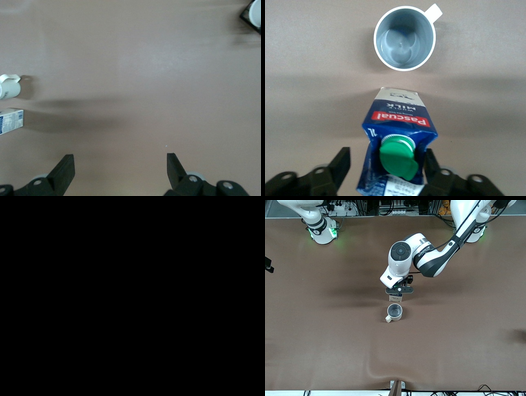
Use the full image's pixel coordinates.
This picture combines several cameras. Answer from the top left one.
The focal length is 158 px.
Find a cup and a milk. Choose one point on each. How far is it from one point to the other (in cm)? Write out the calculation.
Cup: pixel (9, 86), depth ≈ 55.7 cm
Milk: pixel (10, 121), depth ≈ 57.5 cm
Gap across the image ≈ 12.5 cm
Depth gap = 57.5 - 55.7 = 1.8 cm
Straight-line distance = √(gap across the image² + depth gap²) = √(12.5² + 1.8²) = 12.6 cm
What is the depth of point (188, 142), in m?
0.626
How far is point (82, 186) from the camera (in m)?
0.677
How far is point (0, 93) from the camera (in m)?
0.532
